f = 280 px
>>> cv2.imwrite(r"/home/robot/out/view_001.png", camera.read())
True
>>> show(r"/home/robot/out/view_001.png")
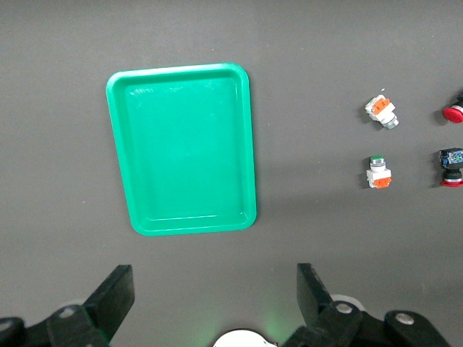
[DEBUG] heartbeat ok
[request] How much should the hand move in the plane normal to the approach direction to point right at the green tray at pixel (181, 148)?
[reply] Left by 9.7 centimeters, up by 8.5 centimeters
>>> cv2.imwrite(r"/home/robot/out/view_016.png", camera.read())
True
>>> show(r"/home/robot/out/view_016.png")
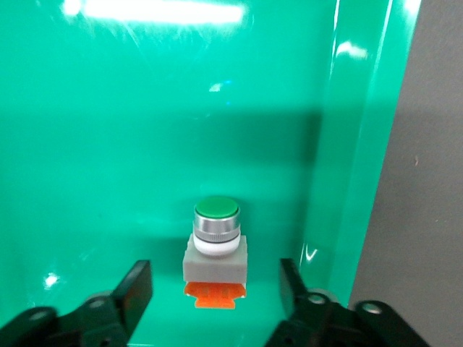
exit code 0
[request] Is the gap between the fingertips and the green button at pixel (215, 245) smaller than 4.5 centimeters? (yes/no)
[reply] Yes
